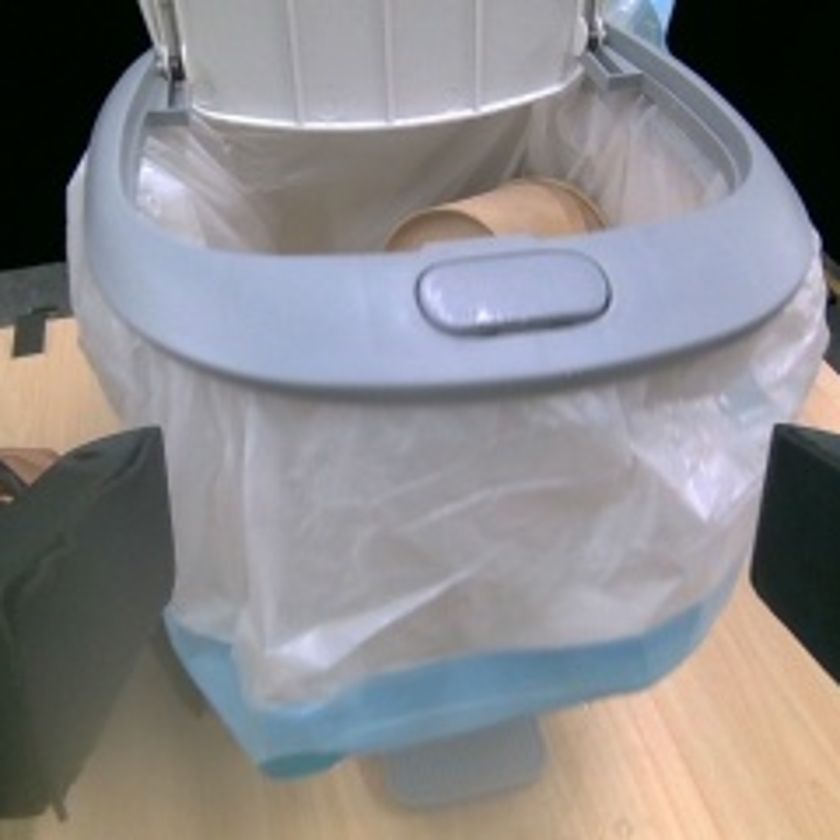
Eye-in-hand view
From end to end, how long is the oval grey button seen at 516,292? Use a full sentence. The longest visible dimension of the oval grey button seen at 516,292 is 4.0 cm.
